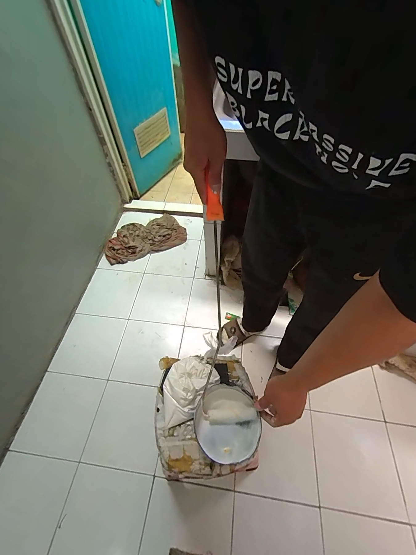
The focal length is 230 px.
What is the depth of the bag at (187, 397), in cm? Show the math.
Opposite edges: (193, 356), (169, 428)
Real size ≈ 18.6 cm
Size in pixels = √((193 - 169)² + (428 - 356)²) = 76 px
Distance = focal length × real size / size in pixels = 230 × 18.6 / 76 = 56.3 cm
